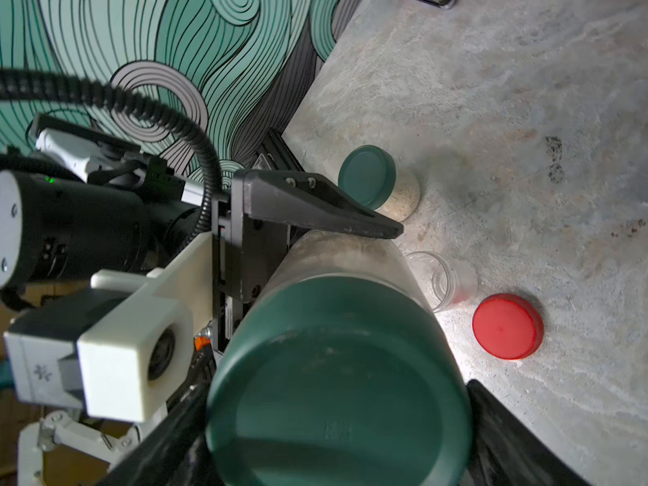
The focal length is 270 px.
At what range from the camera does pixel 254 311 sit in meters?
0.08

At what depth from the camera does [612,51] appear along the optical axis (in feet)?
0.95

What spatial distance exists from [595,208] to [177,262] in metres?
0.40

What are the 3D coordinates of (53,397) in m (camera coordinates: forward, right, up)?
(0.094, -0.089, -0.047)

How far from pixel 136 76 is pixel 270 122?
0.28 metres

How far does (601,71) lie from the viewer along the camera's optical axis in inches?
11.62

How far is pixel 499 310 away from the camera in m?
0.31

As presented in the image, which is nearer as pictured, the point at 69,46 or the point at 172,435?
the point at 172,435

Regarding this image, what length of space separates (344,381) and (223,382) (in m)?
0.03

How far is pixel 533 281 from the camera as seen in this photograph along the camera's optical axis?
1.034ft

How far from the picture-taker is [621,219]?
0.891ft

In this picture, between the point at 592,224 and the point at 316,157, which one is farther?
the point at 316,157

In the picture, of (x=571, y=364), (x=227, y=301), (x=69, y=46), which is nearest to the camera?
(x=227, y=301)

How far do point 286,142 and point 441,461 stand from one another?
0.66m

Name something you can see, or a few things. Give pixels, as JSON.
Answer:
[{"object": "small clear jar", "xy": [443, 278]}]

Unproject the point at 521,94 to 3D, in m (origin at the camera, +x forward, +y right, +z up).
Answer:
(0.345, 0.259, 0.181)

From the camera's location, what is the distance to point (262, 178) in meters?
0.13

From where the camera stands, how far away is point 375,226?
0.453 feet
